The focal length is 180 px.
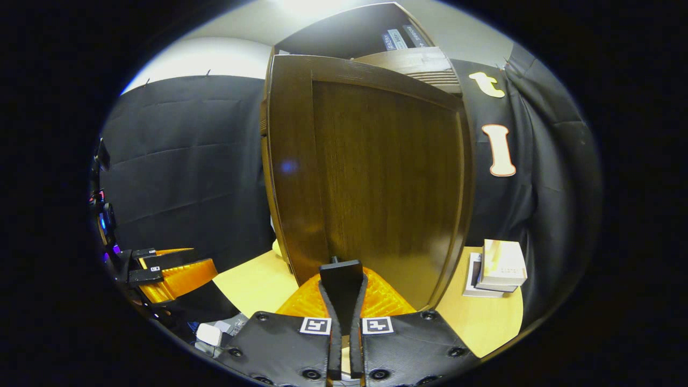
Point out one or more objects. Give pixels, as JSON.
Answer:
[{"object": "boxes", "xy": [497, 266]}]

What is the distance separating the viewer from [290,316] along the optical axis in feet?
0.208

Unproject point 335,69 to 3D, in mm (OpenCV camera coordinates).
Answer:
(-8, -124, 107)

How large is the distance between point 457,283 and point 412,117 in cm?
57.1

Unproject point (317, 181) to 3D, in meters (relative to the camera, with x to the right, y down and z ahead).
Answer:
(-0.020, -0.013, 0.126)

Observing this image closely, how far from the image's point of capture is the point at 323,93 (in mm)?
112

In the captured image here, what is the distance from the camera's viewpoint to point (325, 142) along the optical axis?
0.126m

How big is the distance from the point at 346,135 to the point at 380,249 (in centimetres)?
12.6

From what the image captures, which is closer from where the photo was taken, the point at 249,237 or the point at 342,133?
the point at 342,133

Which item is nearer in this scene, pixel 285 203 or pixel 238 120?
pixel 285 203

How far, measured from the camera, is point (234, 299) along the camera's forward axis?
0.382 meters

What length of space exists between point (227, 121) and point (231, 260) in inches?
44.40

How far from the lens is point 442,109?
0.556ft

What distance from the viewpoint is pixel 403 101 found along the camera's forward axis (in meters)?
0.147

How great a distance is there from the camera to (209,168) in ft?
2.851

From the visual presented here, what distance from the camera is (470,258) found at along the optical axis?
48.1cm

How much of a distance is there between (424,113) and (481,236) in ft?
2.771
